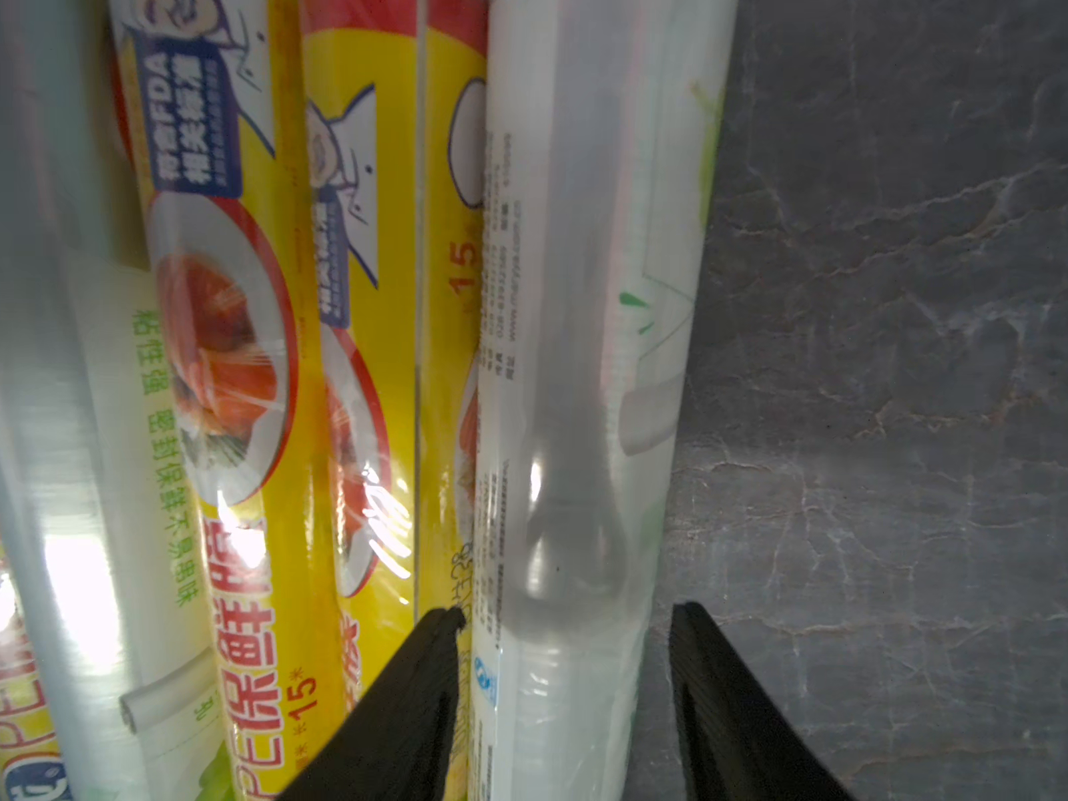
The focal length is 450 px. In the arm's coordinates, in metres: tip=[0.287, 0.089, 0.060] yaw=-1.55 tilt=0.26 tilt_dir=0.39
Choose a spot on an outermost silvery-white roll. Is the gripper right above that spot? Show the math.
Outermost silvery-white roll: at (607, 73)
Spot straight below the gripper: (565, 623)
Error right in the picture ≈ 0.006 m
Error up in the picture ≈ 0.103 m
Picture right, in the arm's axes = (cos(yaw), sin(yaw)) = (cos(-1.55), sin(-1.55)) = (0.021, -1.000)
Picture up, in the arm's axes = (-sin(yaw), cos(yaw)) = (1.000, 0.021)
Move = error right × picture right + error up × picture up = 0.006 × (0.021, -1.000) + 0.103 × (1.000, 0.021) = (0.103, -0.004) m
New position = tip + move = (0.287, 0.089) + (0.103, -0.004) = (0.390, 0.085) m
Length of the move = √(0.103² + (-0.004)²) = 0.103 m
Lined up (within 0.02 m)? 0.103 ≥ 0.02, so no
